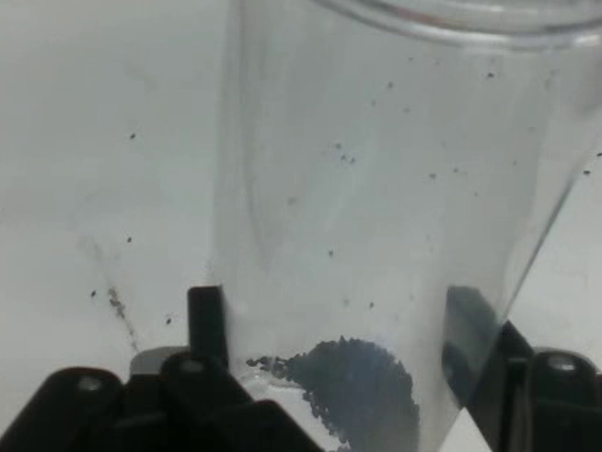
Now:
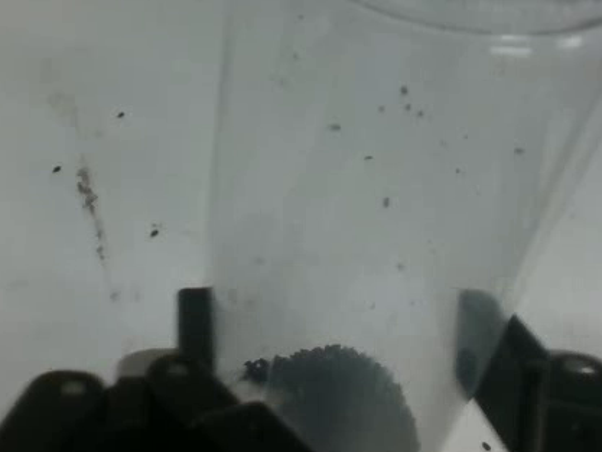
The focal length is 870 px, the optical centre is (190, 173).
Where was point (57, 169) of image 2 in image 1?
[93, 294]
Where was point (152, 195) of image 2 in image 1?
[162, 293]
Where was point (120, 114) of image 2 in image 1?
[129, 239]
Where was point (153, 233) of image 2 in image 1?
[168, 321]
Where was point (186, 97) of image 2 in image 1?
[173, 211]
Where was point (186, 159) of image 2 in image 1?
[182, 259]
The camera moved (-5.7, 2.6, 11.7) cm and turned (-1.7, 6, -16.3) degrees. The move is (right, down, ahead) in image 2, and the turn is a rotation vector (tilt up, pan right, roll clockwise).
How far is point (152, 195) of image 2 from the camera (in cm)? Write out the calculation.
In image 1: (162, 293)
Lens distortion: small
With the camera's turn undone = (162, 293) rotated by (1.7, -6, 16.3) degrees = (42, 243)
Disparity in x = 42 - 152 = -110 px
Pixels from centre = 42 - 190 = -148 px
Depth = (focal length · move right - pixels from centre · move ahead) / disparity = (870 · (-5.7) - (-148) · 11.7) / (-110) = (-4959 - (-1731.6)) / (-110) = -3227.4 / (-110) = 29.3 cm
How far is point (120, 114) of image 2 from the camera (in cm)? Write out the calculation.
In image 1: (129, 239)
Lens distortion: small
With the camera's turn undone = (129, 239) rotated by (1.7, -6, 16.3) degrees = (25, 181)
Disparity in x = 25 - 120 = -95 px
Pixels from centre = 25 - 190 = -165 px
Depth = (focal length · move right - pixels from centre · move ahead) / disparity = (870 · (-5.7) - (-165) · 11.7) / (-95) = (-4959 - (-1930.5)) / (-95) = -3028.5 / (-95) = 31.9 cm
